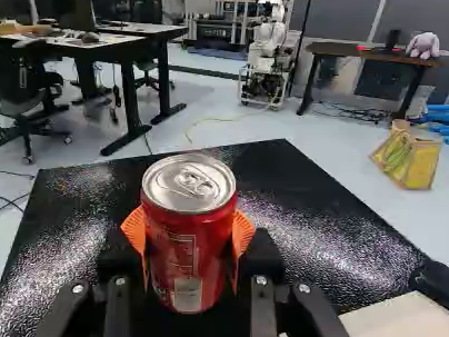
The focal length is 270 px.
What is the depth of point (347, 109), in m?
2.926
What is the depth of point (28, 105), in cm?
187.5
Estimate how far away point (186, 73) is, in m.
4.120
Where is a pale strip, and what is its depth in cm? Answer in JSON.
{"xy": [412, 328], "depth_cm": 23.5}
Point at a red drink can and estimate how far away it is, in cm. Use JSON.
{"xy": [177, 253], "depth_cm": 16.0}
